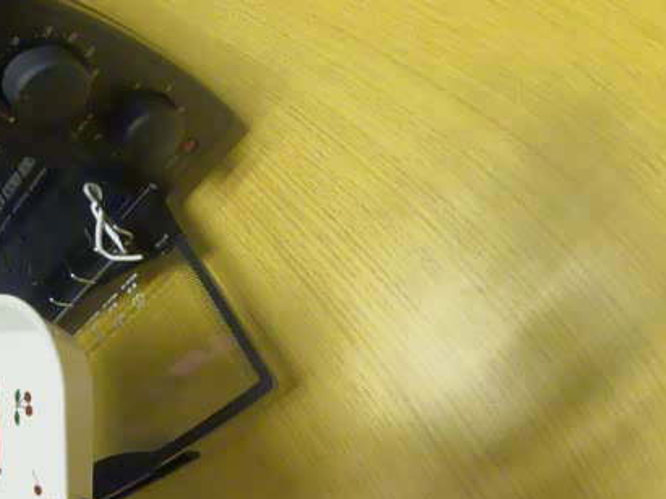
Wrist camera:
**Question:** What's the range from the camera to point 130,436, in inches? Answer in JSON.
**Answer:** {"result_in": 11.4}

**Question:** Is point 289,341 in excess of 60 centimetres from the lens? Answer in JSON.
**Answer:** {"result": false}

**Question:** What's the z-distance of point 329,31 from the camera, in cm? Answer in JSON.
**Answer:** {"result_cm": 30.9}

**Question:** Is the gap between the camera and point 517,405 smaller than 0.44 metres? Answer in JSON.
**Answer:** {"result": true}

